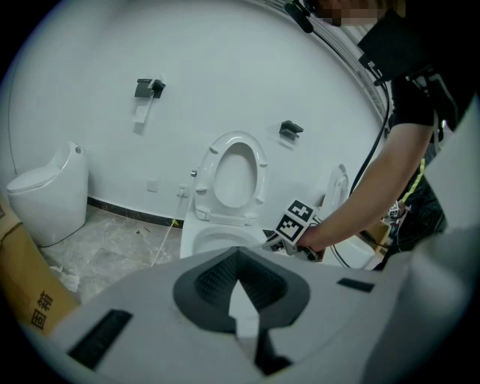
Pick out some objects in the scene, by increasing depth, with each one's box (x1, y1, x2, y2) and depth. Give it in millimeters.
1. white fiducial marker cube: [274, 200, 314, 244]; 226 mm
2. white toilet: [180, 131, 268, 258]; 574 mm
3. white wall socket: [146, 179, 158, 193]; 756 mm
4. white wall socket: [176, 184, 190, 198]; 825 mm

